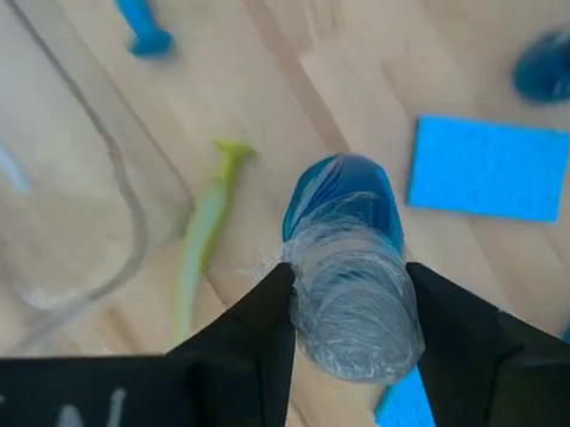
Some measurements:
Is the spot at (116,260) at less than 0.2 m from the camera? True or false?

false

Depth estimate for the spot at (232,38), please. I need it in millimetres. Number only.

272

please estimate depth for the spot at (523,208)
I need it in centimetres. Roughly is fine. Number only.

25

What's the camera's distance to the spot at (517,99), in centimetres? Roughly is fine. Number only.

26

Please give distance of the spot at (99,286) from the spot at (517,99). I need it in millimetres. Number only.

333

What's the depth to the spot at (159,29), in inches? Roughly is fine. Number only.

10

